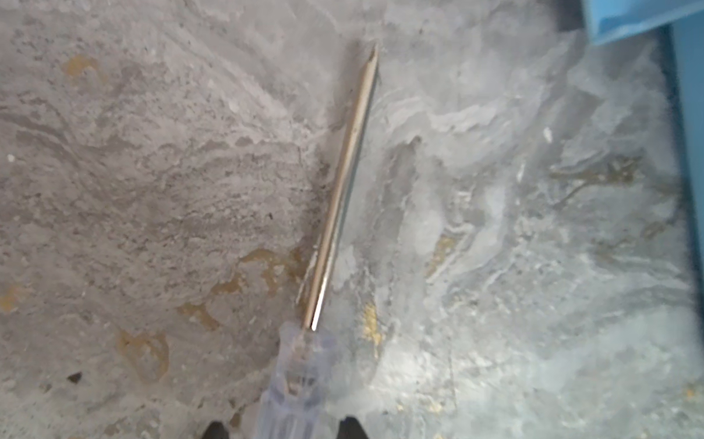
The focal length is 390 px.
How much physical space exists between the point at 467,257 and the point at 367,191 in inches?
1.34

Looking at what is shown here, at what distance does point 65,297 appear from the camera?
96 millimetres

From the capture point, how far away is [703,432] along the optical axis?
0.14 meters

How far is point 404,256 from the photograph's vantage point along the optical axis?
4.53 inches

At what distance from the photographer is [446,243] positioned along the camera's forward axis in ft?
0.39

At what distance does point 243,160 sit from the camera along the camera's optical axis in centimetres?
10.3

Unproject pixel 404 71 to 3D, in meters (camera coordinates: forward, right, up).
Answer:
(0.110, 0.013, 0.037)

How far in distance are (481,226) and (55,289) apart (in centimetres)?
12.0

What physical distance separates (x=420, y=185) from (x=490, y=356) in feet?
0.17

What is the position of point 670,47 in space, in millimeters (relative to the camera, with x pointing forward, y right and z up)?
(124, 84, 44)

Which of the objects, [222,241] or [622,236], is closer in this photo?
[222,241]

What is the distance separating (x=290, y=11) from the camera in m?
0.10

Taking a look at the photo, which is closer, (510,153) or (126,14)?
(126,14)

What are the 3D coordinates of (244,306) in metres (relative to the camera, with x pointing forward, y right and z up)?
(0.106, -0.031, -0.023)

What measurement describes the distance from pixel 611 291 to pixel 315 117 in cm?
9.8

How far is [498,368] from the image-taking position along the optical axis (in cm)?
12.4

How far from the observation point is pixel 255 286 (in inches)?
4.19

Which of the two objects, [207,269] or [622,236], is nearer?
[207,269]

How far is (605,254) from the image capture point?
0.13m

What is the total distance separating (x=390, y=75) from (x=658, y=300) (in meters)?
0.10

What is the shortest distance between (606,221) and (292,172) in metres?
0.09
